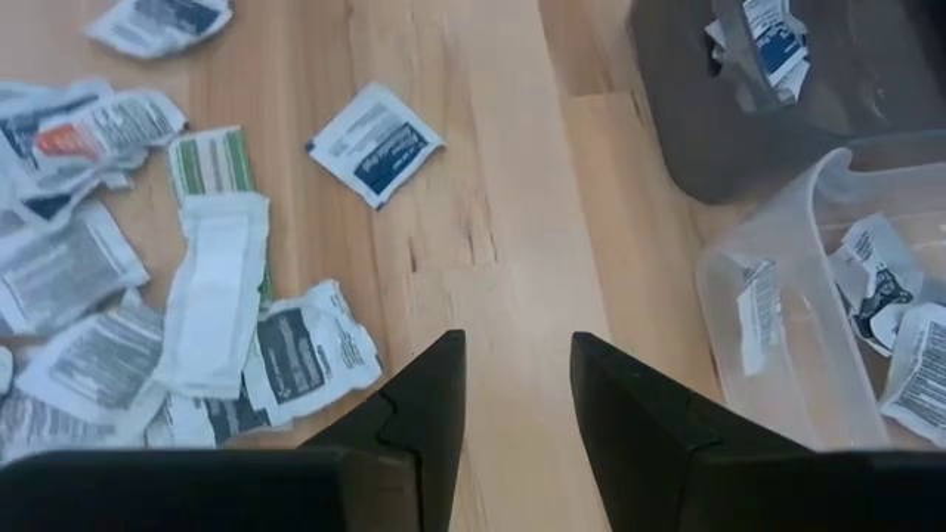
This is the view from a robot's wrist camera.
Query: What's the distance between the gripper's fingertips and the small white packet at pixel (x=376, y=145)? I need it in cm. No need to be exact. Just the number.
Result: 15
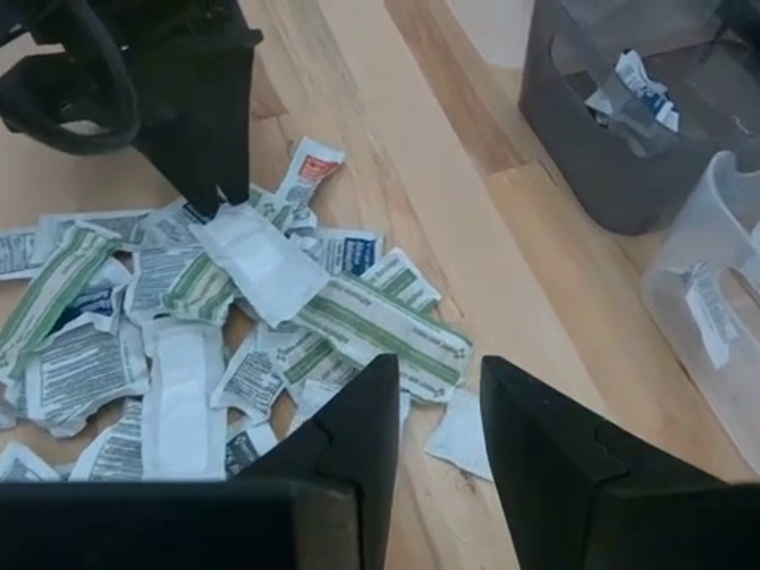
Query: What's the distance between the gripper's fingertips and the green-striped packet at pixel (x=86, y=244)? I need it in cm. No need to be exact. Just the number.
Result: 22
